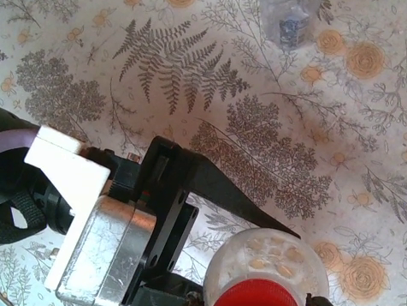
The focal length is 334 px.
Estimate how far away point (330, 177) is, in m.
0.336
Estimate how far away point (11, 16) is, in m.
0.387
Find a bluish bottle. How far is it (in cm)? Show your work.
Position in the image: (289, 16)
Edge pixels: (261, 23), (313, 23)
Size in pixels = 313 - 261 = 52 px
Actual size ~ 4.9 cm
Depth = focal length * actual size / size in pixels = 334 * 4.9 / 52 = 31.5 cm
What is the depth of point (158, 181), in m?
0.191
